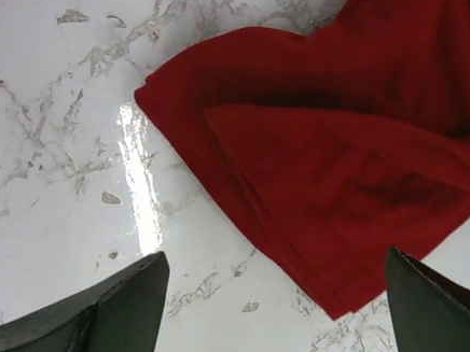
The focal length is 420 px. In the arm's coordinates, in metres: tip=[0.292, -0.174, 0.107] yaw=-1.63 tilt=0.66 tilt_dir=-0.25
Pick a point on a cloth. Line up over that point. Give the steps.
Cloth: at (456, 89)
Spot straight below the gripper: (253, 209)
Error right in the picture ≈ 0.110 m
Error up in the picture ≈ 0.064 m
Picture right, in the arm's axes = (cos(yaw), sin(yaw)) = (cos(-1.63), sin(-1.63)) = (-0.059, -0.998)
Picture up, in the arm's axes = (-sin(yaw), cos(yaw)) = (0.998, -0.059)
Move = error right × picture right + error up × picture up = 0.110 × (-0.059, -0.998) + 0.064 × (0.998, -0.059) = (0.057, -0.114) m
Goal = tip + move = (0.292, -0.174) + (0.057, -0.114) = (0.349, -0.288) m
Distance to move = √(0.057² + (-0.114)²) = 0.127 m
Lined up before the move (within 0.02 m)? 0.127 ≥ 0.02, so no
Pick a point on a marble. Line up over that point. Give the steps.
Marble: at (58, 186)
Spot straight below the gripper: (253, 209)
Error right in the picture ≈ -0.103 m
Error up in the picture ≈ 0.014 m
Picture right, in the arm's axes = (cos(yaw), sin(yaw)) = (cos(-1.63), sin(-1.63)) = (-0.059, -0.998)
Picture up, in the arm's axes = (-sin(yaw), cos(yaw)) = (0.998, -0.059)
Move = error right × picture right + error up × picture up = -0.103 × (-0.059, -0.998) + 0.014 × (0.998, -0.059) = (0.020, 0.102) m
Goal = tip + move = (0.292, -0.174) + (0.020, 0.102) = (0.312, -0.072) m
Distance to move = √(0.020² + 0.102²) = 0.104 m
Lined up before the move (within 0.02 m)? 0.104 ≥ 0.02, so no
